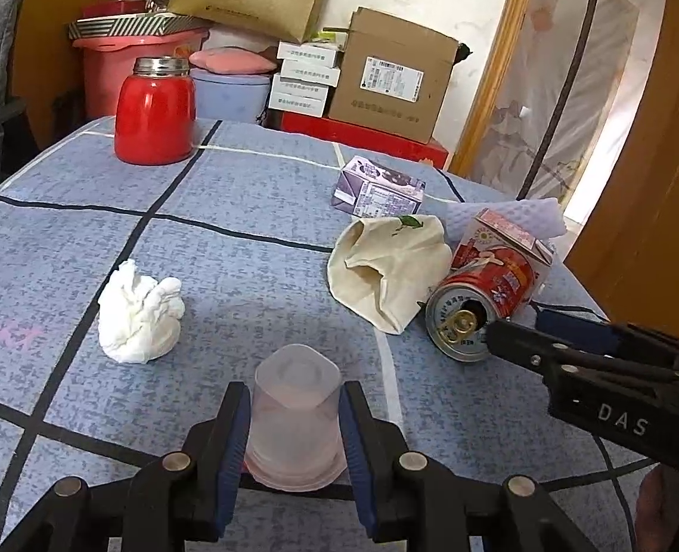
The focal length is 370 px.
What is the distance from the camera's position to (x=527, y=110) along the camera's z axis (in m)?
1.133

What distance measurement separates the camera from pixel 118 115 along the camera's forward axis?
0.272m

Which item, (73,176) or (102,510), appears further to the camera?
(73,176)

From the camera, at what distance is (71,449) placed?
10.1 centimetres

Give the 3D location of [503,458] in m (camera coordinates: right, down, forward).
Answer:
(0.086, 0.090, 0.156)

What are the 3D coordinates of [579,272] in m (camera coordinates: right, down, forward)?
(1.058, -0.029, 1.358)

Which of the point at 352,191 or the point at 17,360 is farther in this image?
the point at 352,191

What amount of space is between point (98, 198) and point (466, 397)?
0.287m

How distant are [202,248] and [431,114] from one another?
720mm

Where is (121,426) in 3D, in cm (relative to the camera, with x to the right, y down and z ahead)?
(-8.5, 5.9, 11.7)

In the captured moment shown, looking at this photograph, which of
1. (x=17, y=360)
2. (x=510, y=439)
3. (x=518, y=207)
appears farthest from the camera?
(x=518, y=207)

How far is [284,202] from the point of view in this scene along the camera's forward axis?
11.64 inches

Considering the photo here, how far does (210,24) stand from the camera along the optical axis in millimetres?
726

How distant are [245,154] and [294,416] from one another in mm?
303

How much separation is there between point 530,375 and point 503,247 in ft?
0.295

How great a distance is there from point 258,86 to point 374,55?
0.255m

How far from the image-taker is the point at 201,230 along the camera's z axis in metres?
0.233

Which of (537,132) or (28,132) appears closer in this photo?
(28,132)

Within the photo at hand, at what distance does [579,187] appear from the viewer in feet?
4.289

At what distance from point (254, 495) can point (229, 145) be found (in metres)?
0.358

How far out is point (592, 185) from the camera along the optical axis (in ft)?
4.242

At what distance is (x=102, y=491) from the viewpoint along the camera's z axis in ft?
0.198

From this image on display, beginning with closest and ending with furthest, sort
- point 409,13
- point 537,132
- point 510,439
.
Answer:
point 510,439
point 409,13
point 537,132
